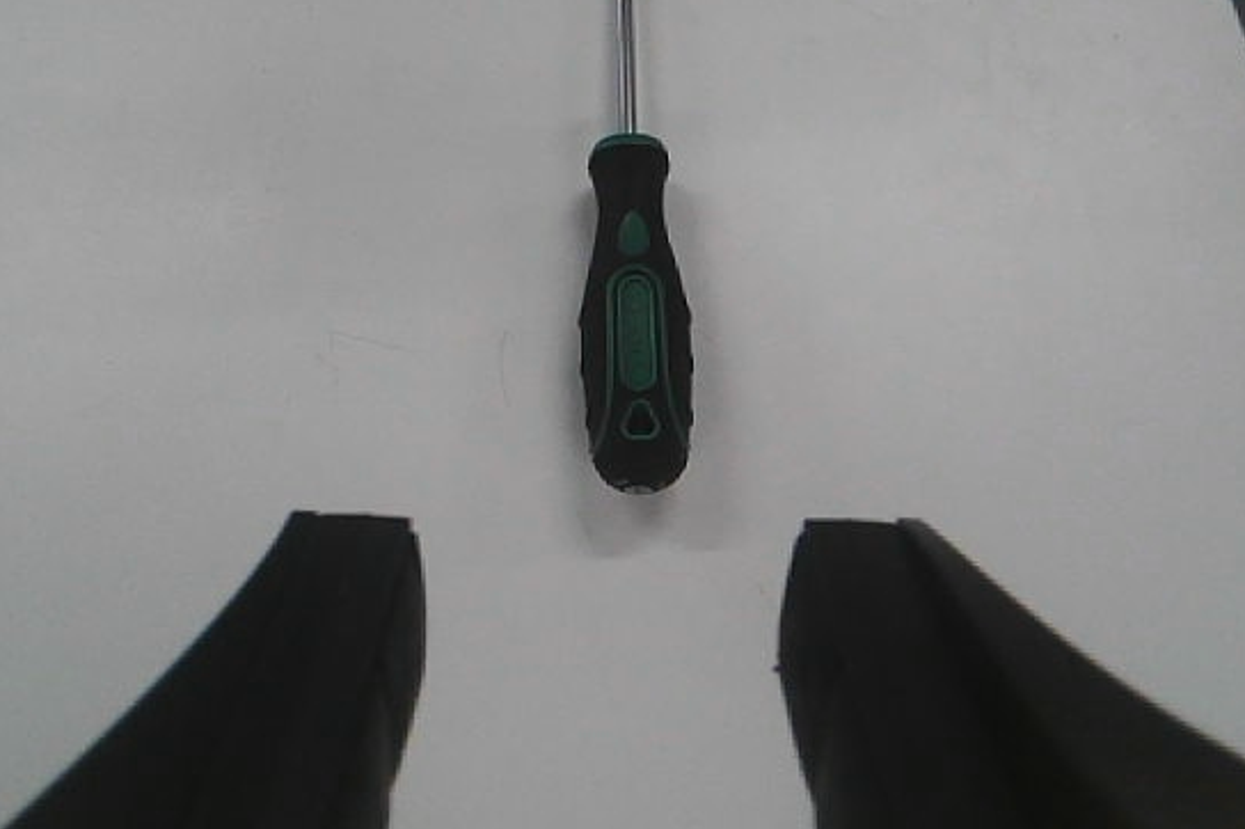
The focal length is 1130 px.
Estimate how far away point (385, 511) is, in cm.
32.0
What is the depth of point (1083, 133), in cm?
35.9
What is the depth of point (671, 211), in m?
0.355
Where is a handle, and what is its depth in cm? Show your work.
Location: (637, 312)
Edge pixels: (626, 133), (643, 490)
Apparent size = sqrt((643 - 626)^2 + (490 - 133)^2) = 357 px
Real size ≈ 10.7 cm
Distance = focal length * real size / apparent size = 1130 * 10.7 / 357 = 33.9 cm
